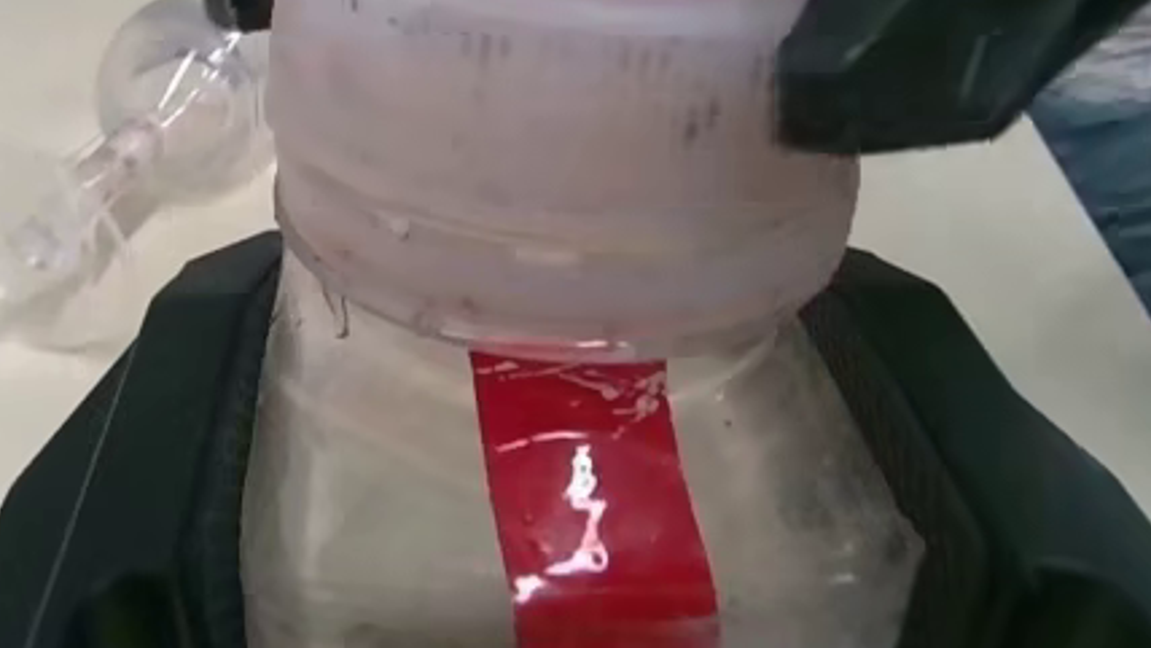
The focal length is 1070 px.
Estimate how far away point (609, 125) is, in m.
0.058
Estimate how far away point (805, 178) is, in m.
0.063
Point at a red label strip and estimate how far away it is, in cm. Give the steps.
Location: (606, 565)
Opposite edges: (511, 589), (709, 567)
Apparent size = √((709 - 511)² + (589 - 567)²) = 199 px
Actual size ≈ 1.1 cm
Distance = focal length · actual size / apparent size = 1070 · 1.1 / 199 = 5.9 cm
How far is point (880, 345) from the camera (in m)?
0.068
